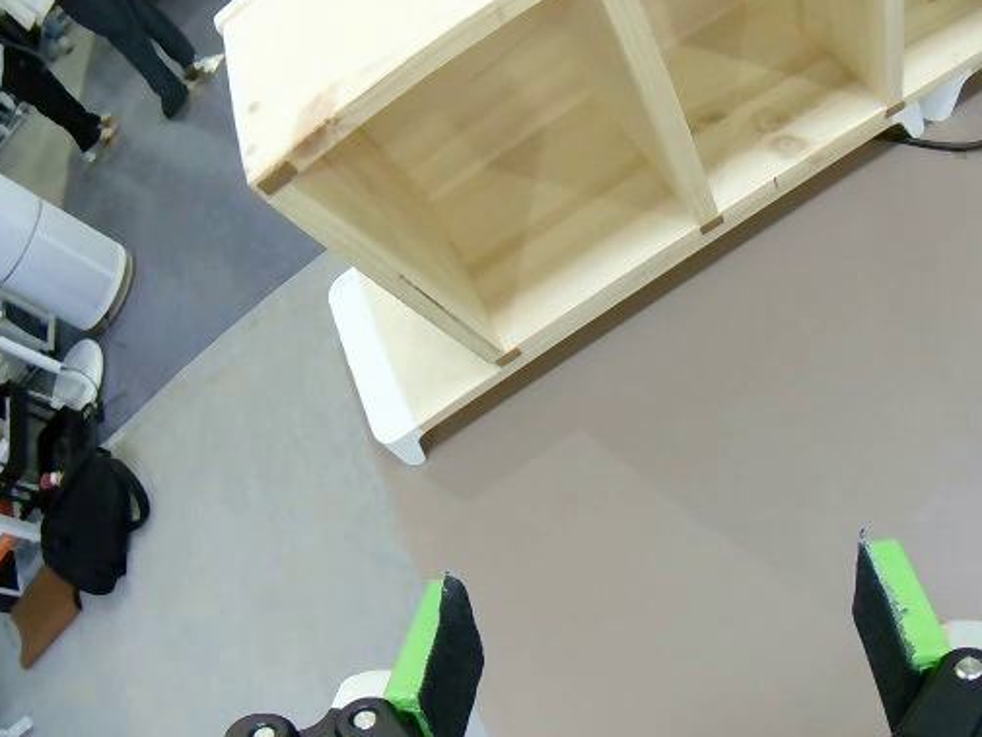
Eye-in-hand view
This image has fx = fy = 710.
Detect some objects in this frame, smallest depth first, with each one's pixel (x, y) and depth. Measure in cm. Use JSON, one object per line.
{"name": "black backpack", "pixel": [86, 529], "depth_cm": 180.0}
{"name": "brown cardboard piece", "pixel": [49, 603], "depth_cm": 191.4}

